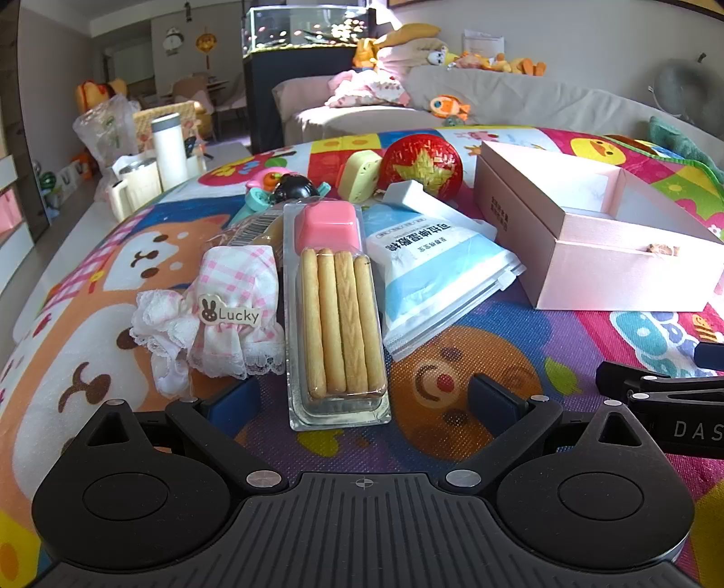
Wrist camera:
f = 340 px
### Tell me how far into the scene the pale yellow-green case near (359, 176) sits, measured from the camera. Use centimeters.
30.4cm

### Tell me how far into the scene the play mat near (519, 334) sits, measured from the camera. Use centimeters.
18.4cm

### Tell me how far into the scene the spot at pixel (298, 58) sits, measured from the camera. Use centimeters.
181.9cm

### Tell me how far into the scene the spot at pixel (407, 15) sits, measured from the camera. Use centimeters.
170.7cm

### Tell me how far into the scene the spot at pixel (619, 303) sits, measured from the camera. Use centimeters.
19.0cm

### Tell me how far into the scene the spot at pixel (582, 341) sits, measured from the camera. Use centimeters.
17.7cm

